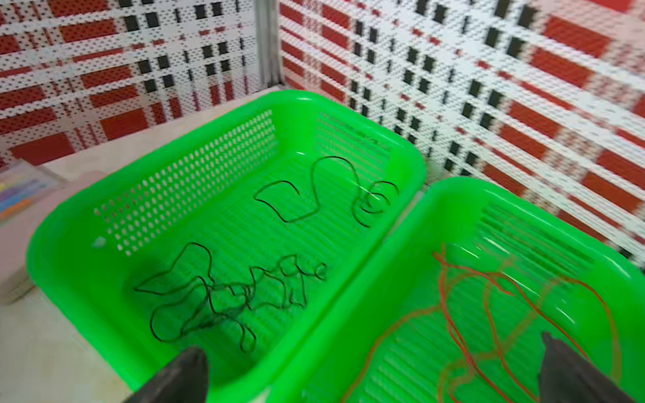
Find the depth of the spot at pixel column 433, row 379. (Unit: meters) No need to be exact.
The depth is 0.35 m.
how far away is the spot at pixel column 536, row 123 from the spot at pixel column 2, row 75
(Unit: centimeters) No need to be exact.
Roughly 71 cm in a straight line.
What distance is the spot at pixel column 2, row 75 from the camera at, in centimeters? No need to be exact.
Somewhere near 52 cm.
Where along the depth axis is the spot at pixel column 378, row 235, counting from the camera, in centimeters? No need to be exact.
I'd estimate 35 cm.
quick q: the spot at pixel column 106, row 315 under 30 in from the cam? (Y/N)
Y.
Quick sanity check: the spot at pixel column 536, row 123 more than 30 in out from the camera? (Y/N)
N.
